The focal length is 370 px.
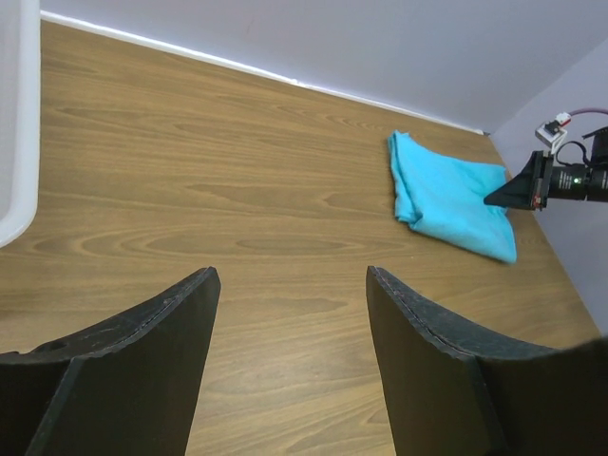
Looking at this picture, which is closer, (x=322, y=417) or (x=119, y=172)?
(x=322, y=417)

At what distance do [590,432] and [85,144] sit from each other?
1.510 feet

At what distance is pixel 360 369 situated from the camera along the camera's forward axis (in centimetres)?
41.7

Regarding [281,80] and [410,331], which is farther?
[281,80]

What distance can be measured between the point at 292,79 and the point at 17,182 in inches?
19.48

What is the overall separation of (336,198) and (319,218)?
2.12 inches

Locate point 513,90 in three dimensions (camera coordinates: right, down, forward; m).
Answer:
(0.455, -0.314, 0.811)

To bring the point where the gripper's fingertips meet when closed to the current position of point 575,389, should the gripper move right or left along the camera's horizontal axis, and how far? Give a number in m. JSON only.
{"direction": "right", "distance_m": 0.035}

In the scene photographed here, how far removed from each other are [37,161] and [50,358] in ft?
0.834

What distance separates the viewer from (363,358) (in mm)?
425

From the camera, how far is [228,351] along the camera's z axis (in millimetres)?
358

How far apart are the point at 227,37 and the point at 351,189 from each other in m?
0.296

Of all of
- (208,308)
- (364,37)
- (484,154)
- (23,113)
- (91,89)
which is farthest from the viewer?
(484,154)

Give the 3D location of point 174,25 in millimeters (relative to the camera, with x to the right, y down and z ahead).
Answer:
(-188, -295, 521)

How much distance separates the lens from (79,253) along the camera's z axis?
0.339 meters

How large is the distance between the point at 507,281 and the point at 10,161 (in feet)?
2.250

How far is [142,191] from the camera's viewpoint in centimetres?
40.0

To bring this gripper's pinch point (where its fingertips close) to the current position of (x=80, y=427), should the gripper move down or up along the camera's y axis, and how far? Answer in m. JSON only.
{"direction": "down", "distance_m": 0.017}

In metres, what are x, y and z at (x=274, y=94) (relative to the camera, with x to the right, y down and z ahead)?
(-0.052, -0.221, 0.591)

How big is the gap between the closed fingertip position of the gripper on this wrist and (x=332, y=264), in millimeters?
327

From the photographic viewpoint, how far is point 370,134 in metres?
0.665

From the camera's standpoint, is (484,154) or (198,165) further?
(484,154)

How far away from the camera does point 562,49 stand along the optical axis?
737mm

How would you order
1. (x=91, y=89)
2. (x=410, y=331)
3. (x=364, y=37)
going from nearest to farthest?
(x=410, y=331)
(x=91, y=89)
(x=364, y=37)

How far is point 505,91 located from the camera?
2.652ft

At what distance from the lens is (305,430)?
355 mm

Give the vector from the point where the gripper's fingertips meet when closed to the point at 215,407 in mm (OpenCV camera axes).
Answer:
(-76, 138, 179)
